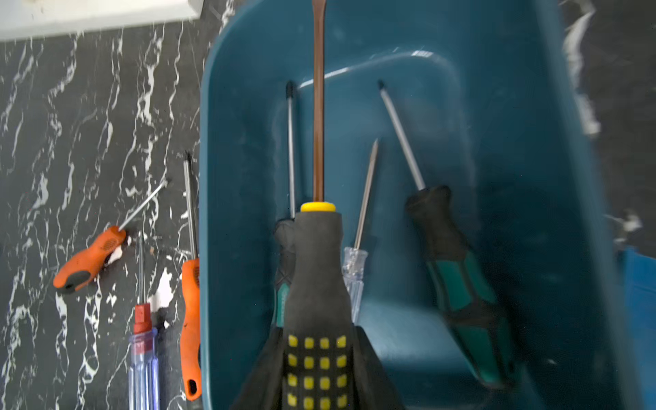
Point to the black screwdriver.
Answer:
[317, 283]

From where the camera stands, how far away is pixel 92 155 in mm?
283

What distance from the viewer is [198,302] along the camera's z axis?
181mm

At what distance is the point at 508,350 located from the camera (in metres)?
0.110

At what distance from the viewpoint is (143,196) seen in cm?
24.6

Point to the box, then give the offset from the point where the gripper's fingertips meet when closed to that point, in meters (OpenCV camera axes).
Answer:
(532, 177), offset (0.091, -0.063, 0.003)

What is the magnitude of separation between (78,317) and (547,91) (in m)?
0.424

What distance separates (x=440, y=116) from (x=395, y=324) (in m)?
0.134

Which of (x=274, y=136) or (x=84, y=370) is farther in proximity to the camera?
(x=84, y=370)

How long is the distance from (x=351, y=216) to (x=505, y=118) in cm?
9.9

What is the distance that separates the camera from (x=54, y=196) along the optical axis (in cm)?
29.9

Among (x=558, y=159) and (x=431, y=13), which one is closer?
(x=558, y=159)

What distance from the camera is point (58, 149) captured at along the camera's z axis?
307 mm

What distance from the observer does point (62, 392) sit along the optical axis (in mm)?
250

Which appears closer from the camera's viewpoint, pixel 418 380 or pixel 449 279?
pixel 449 279

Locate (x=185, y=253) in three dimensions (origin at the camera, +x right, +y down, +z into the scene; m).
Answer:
(-0.127, 0.040, 0.220)

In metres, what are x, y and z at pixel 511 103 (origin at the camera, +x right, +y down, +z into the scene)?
(0.088, -0.044, 0.104)

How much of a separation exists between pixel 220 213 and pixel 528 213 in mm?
159

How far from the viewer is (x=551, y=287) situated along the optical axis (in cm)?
9.4
